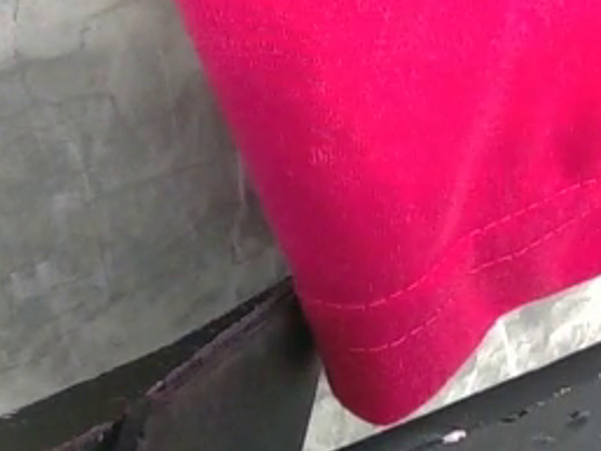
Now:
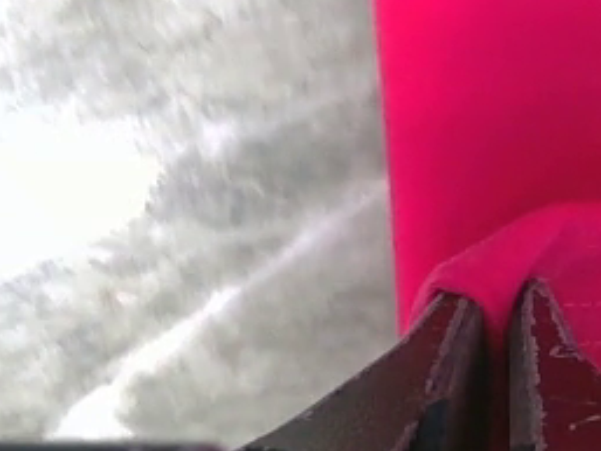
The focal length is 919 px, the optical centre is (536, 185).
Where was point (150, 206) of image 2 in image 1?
out of view
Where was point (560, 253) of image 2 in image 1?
moved
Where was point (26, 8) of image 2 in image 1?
out of view
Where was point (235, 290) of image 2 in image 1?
out of view
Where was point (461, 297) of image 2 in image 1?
on the gripper
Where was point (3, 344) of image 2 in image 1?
out of view
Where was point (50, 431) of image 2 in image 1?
out of view
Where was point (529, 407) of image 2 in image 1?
on the gripper
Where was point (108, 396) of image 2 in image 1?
out of view
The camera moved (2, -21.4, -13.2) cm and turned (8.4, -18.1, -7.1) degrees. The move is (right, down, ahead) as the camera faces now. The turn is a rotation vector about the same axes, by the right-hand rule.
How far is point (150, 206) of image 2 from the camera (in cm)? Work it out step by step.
In image 1: out of view, so can't triangulate
Depth ≈ 17.4 cm
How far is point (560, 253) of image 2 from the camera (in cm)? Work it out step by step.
In image 1: it moved, so can't triangulate
Depth ≈ 16.4 cm
